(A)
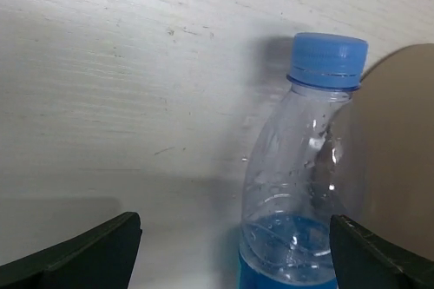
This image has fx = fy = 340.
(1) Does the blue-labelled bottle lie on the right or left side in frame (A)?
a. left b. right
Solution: b
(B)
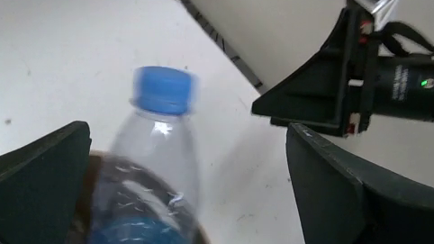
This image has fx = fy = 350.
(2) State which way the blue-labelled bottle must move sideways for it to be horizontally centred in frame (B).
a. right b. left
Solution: a
